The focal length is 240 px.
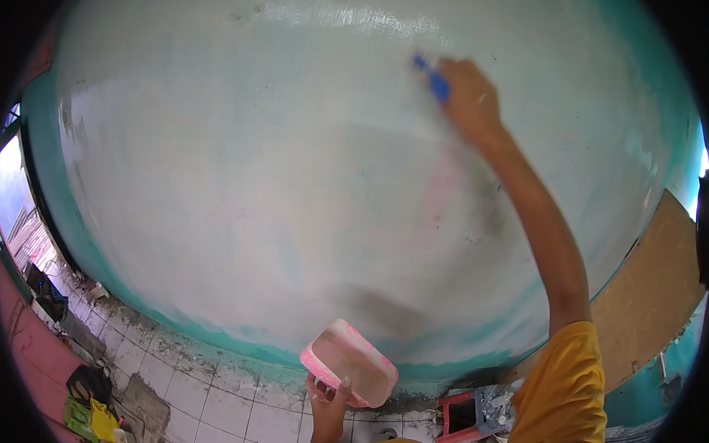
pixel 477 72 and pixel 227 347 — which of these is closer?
pixel 477 72

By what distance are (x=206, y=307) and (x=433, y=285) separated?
939 millimetres

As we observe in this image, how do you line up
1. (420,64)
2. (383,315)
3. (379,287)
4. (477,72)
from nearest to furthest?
(477,72) < (420,64) < (379,287) < (383,315)

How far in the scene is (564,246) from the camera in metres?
0.217

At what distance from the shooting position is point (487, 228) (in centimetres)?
51.2

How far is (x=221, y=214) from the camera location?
54.3 cm

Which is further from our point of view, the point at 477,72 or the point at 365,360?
the point at 365,360

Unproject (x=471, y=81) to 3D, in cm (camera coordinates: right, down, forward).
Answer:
(14.6, -17.6, 23.2)

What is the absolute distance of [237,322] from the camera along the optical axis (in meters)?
0.901

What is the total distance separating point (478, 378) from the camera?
1179 mm

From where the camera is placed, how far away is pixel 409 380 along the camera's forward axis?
1.242m

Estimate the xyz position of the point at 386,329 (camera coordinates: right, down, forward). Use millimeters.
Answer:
(122, 410, 833)

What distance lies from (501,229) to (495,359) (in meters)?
1.076

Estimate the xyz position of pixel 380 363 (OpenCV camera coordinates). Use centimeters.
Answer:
(5.5, 29.1, 42.5)

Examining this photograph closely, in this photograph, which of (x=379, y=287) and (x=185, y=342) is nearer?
(x=379, y=287)

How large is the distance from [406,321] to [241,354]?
1.120 meters

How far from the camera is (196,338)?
118.9cm

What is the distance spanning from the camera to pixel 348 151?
447 millimetres

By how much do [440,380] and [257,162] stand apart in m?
1.631

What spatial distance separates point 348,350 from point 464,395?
1051mm

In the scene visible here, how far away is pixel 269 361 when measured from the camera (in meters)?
1.214

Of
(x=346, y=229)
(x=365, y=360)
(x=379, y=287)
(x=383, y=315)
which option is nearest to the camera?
(x=365, y=360)

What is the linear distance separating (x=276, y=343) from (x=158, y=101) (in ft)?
3.611
